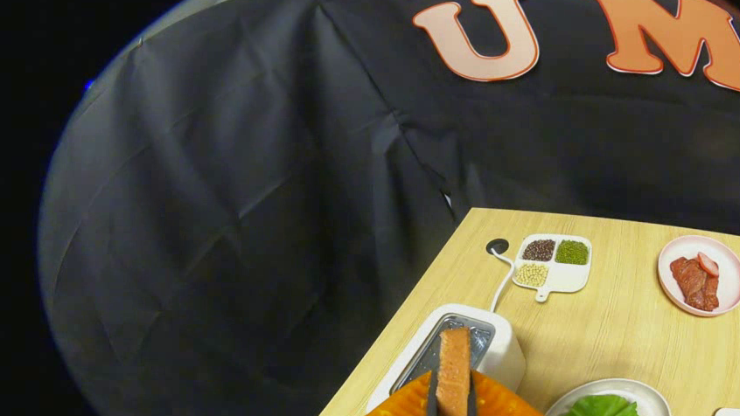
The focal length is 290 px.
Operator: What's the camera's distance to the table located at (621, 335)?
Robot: approx. 274 mm
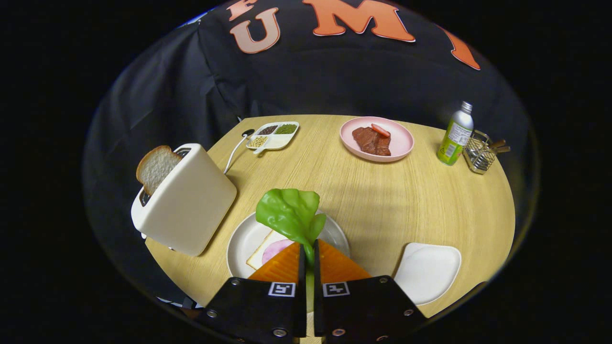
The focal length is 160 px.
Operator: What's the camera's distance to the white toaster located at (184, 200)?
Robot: approx. 189 mm
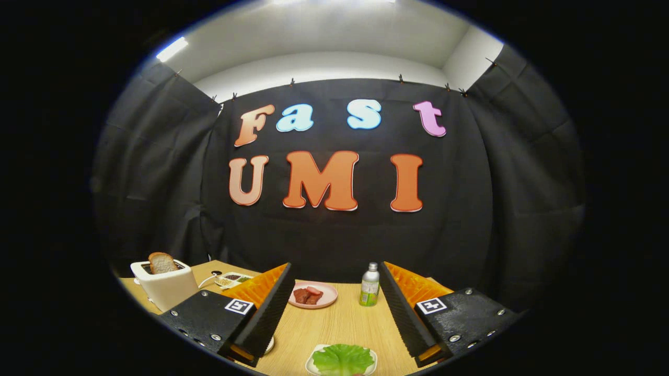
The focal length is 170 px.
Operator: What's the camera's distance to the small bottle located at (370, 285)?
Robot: approx. 448 mm
